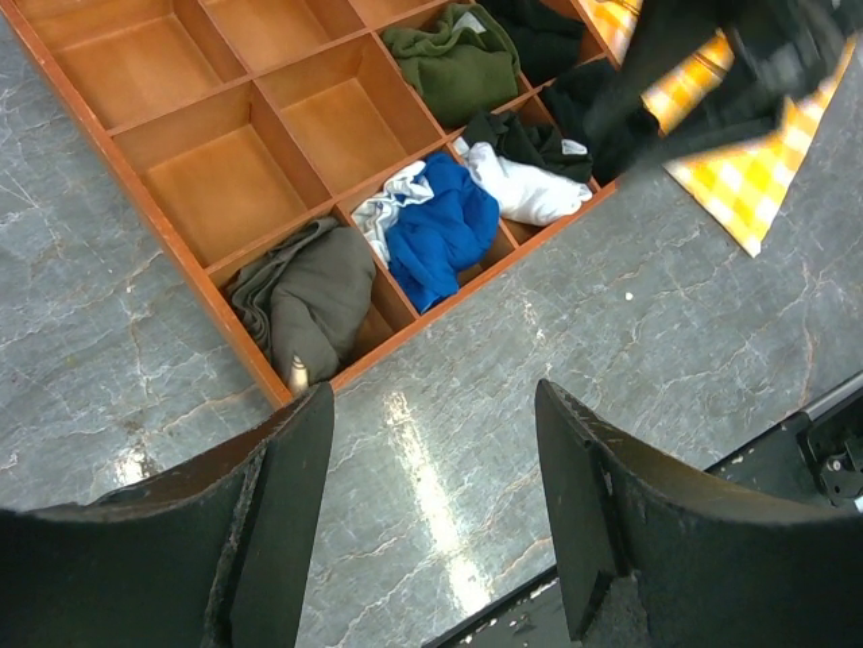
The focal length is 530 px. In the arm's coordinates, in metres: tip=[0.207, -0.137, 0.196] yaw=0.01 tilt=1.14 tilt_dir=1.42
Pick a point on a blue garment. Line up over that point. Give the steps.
Blue garment: at (441, 236)
Going straight down, the gripper lands at: (330, 425)
Offset right in the image ≈ 0.052 m
Offset up in the image ≈ 0.107 m
Image right, in the arm's axes = (cos(yaw), sin(yaw)) = (cos(0.01), sin(0.01)) = (1.000, 0.010)
Image up, in the arm's axes = (-sin(yaw), cos(yaw)) = (-0.010, 1.000)
Move = offset right * image right + offset up * image up = 0.052 * (1.000, 0.010) + 0.107 * (-0.010, 1.000) = (0.051, 0.108) m
New position = tip + move = (0.207, -0.137) + (0.051, 0.108) = (0.258, -0.029) m
Distance to move = sqrt(0.051^2 + 0.108^2) = 0.119 m
Lined up before moving (within 0.02 m)? 0.119 >= 0.02, so no
